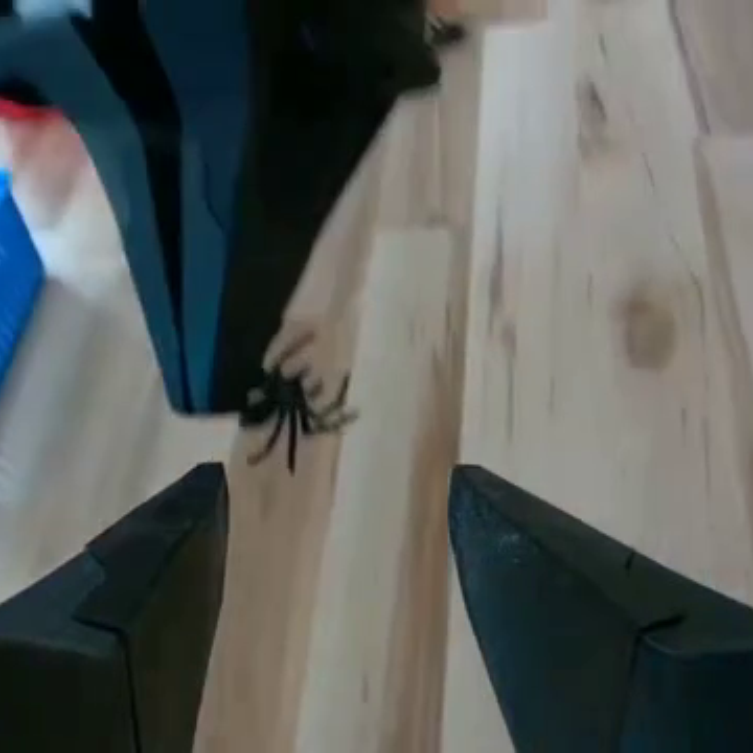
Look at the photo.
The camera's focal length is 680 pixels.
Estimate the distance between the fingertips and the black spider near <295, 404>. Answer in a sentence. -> Distance from the claw tips to the black spider near <295, 404> is estimated at 0.039 metres.
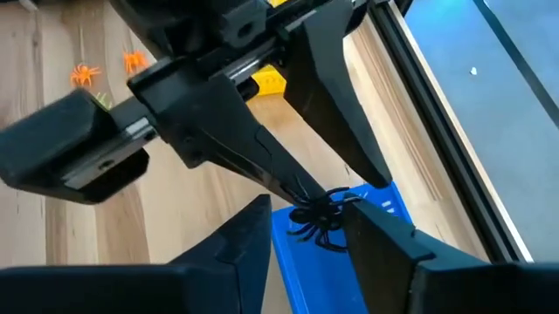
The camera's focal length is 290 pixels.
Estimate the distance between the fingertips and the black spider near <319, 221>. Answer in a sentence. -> Distance from the claw tips to the black spider near <319, 221> is estimated at 0.013 metres.
